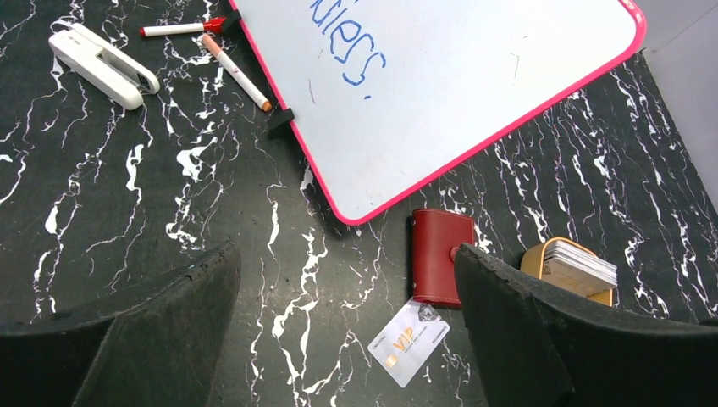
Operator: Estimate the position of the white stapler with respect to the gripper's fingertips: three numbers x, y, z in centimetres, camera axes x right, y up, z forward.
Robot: (-25.1, 16.2, 21.7)
